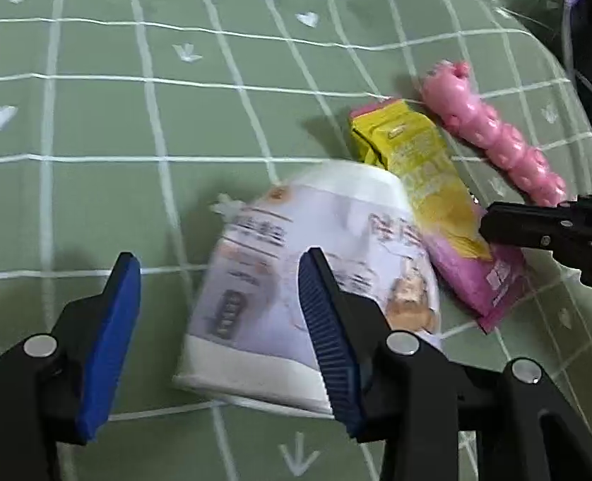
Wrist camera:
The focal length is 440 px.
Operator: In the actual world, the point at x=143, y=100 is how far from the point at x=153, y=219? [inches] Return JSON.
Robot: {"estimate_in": 2.6}
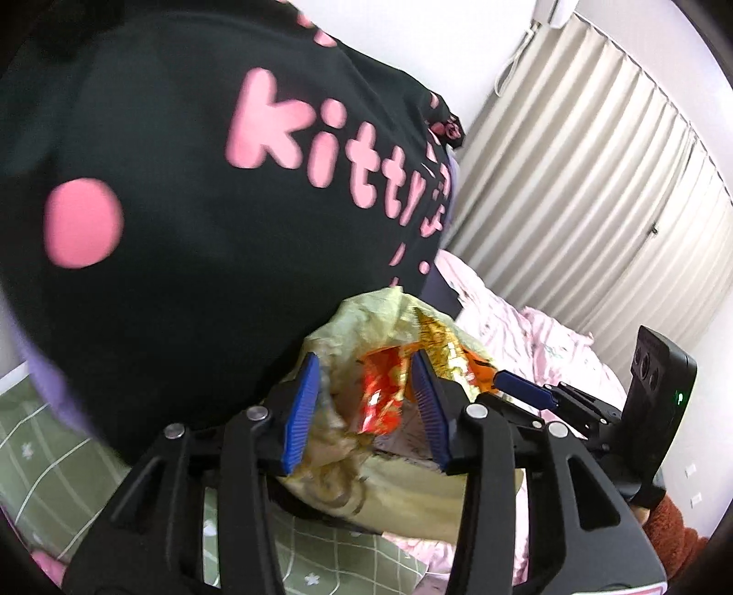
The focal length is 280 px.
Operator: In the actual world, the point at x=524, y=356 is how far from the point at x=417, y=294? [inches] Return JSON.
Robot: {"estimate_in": 30.7}
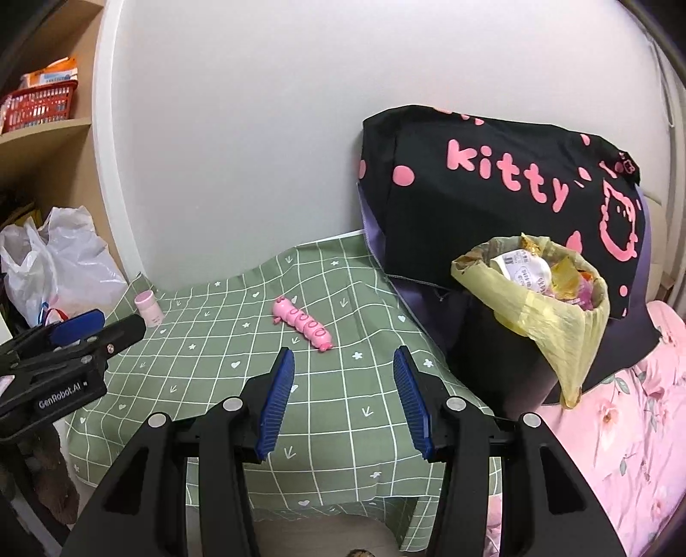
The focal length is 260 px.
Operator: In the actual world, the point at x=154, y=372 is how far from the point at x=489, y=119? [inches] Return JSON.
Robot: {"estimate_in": 32.3}
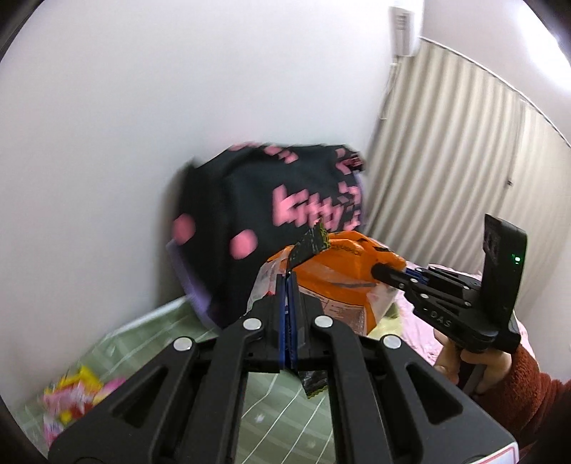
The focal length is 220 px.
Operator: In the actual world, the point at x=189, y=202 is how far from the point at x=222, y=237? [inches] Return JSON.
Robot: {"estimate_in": 2.6}
